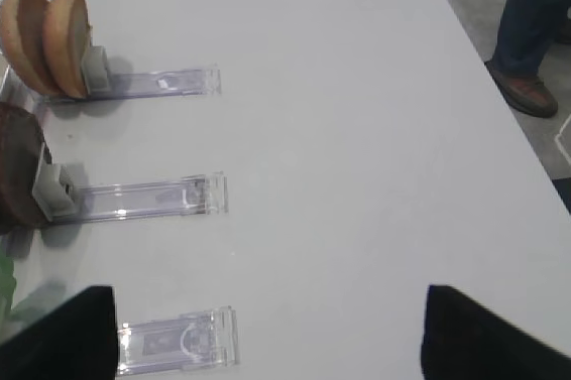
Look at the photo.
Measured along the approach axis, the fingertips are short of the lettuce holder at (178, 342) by 16 cm.
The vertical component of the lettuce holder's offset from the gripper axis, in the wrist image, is 12 cm down.
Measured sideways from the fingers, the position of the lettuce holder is 6 cm left.
